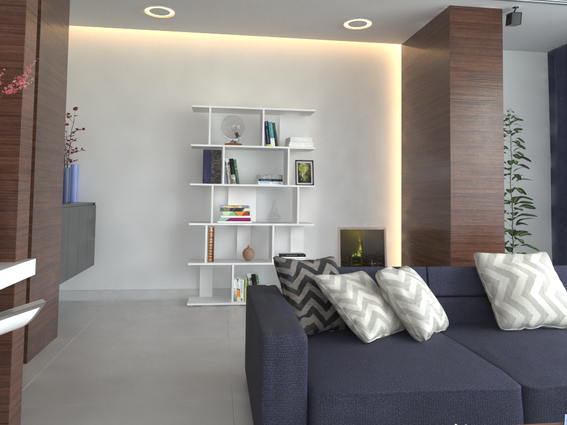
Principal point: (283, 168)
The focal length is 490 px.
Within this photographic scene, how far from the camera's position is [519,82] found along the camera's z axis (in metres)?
5.12

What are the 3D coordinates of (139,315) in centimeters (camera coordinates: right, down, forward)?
(-119, 121, 405)

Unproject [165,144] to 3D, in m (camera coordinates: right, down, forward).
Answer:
(-1.14, -0.23, 4.72)

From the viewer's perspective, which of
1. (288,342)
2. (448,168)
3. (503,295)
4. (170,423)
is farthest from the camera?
(448,168)

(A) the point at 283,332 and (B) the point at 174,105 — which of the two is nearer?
(A) the point at 283,332

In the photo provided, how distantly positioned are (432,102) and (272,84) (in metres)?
1.57

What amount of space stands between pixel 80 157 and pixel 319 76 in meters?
2.45

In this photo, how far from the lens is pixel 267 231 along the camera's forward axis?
481 centimetres

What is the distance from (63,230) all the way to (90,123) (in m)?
1.37

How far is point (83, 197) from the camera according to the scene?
4598 millimetres

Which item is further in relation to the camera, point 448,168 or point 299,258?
point 299,258

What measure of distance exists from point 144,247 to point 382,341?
9.68 ft

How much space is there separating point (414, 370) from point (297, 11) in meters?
3.05

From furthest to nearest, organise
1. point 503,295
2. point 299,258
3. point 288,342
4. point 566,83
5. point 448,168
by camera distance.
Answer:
1. point 566,83
2. point 299,258
3. point 448,168
4. point 503,295
5. point 288,342

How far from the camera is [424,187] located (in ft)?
14.2

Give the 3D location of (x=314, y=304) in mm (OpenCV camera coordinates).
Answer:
(153, 675, 2441)

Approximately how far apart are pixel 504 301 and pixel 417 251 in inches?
74.3

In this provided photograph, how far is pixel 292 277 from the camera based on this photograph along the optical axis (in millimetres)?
2470

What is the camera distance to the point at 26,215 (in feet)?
5.94

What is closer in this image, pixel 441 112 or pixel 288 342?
pixel 288 342

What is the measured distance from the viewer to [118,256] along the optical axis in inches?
181

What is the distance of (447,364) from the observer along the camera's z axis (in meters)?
2.04

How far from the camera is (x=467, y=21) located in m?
3.95
